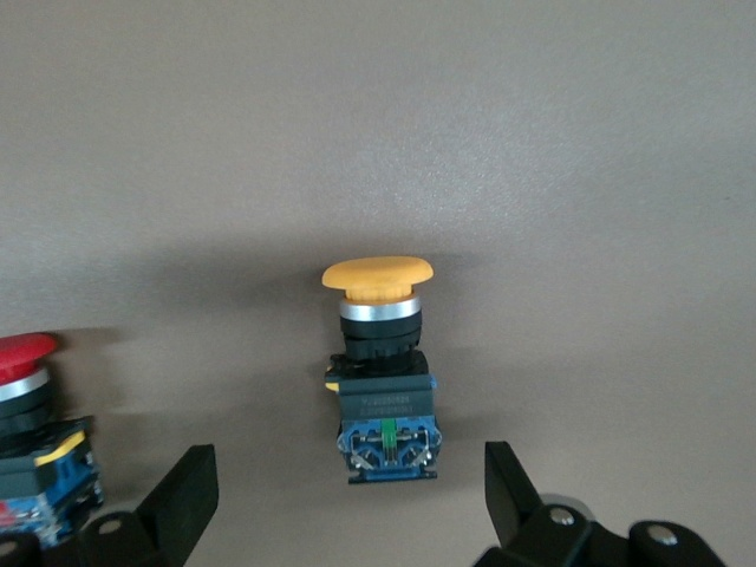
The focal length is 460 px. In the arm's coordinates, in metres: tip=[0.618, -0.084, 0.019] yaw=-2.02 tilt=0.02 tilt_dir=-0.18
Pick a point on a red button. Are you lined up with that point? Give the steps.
Red button: pixel (24, 414)
Going straight down, the gripper lands at: (350, 451)
Gap right in the image ~ -0.119 m
Gap up in the image ~ 0.014 m
Image right, in the arm's axes = (cos(yaw), sin(yaw)) = (cos(-2.02), sin(-2.02)) = (-0.434, -0.901)
Image up, in the arm's axes = (-sin(yaw), cos(yaw)) = (0.901, -0.434)
Move = gap right * image right + gap up * image up = -0.119 * (-0.434, -0.901) + 0.014 * (0.901, -0.434) = (0.064, 0.101) m
Goal = tip + move = (0.618, -0.084) + (0.064, 0.101) = (0.682, 0.017) m
Distance to move = sqrt(0.064**2 + 0.101**2) = 0.120 m
Lined up (within 0.02 m)? 0.120 >= 0.02, so no
